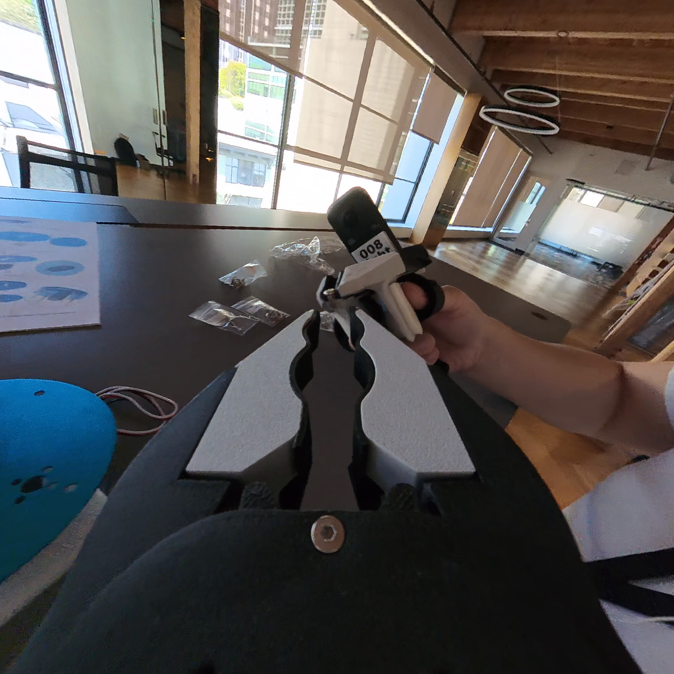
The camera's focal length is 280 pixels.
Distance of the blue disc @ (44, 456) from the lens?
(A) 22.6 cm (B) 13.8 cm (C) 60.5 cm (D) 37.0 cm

B

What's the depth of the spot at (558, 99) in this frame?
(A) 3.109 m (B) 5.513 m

A

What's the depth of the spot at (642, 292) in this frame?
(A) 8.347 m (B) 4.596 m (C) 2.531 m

B

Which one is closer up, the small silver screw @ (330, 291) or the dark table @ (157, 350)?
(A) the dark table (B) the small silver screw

B

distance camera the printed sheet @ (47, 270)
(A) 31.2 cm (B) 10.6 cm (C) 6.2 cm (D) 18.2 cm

A

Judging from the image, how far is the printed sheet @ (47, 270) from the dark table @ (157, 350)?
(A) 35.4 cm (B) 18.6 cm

B

